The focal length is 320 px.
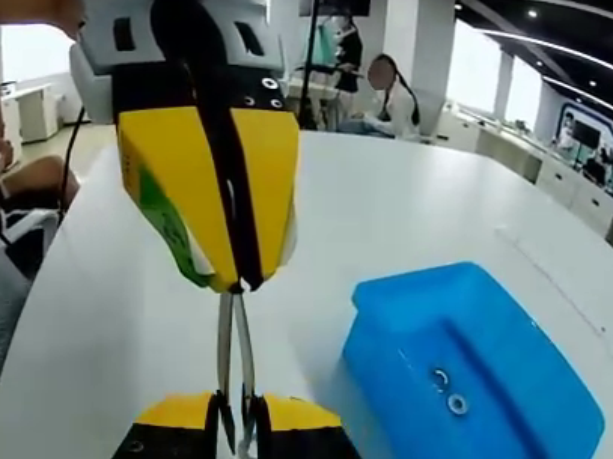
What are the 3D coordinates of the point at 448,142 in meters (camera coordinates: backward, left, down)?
(-3.109, -1.554, -0.936)

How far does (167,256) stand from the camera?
246 mm

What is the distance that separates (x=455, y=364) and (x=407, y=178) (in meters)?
0.40

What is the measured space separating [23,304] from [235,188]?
0.748 ft

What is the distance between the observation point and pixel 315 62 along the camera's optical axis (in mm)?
1718

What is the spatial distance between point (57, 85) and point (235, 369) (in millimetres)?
4590

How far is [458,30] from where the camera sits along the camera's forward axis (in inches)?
154.22

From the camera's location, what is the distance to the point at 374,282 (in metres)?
0.18

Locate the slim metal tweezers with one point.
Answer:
[225, 348]

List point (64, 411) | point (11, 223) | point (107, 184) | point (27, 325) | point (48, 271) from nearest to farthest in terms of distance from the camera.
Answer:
point (64, 411) < point (27, 325) < point (48, 271) < point (107, 184) < point (11, 223)

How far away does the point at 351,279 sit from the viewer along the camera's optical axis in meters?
0.27

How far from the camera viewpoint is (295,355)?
0.612 feet

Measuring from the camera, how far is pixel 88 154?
2.38 metres

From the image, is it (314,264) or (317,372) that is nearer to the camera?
(317,372)

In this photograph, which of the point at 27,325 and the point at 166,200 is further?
the point at 27,325

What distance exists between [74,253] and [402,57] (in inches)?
174.67

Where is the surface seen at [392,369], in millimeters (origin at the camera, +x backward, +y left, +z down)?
(-145, -46, 68)

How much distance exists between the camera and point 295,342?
0.643ft
